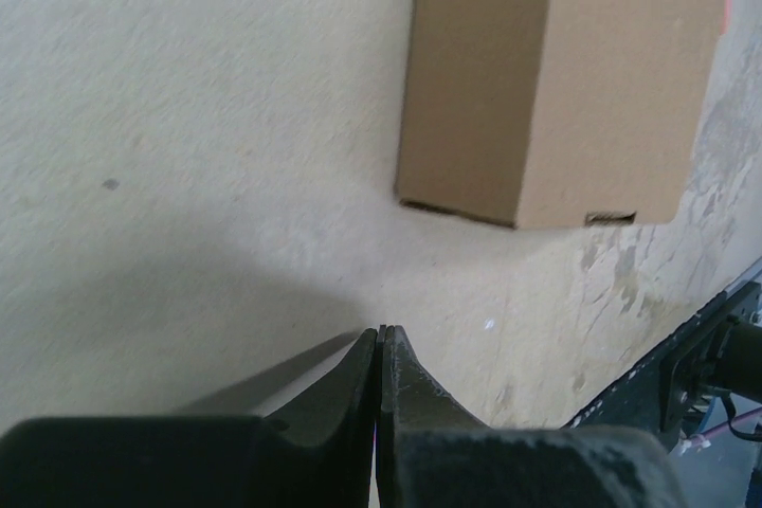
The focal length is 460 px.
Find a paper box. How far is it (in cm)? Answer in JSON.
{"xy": [546, 106], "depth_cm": 10.9}
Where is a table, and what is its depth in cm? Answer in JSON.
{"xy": [165, 159], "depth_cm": 10.6}
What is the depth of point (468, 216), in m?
0.13
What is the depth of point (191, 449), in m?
0.03
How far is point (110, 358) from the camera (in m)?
0.11
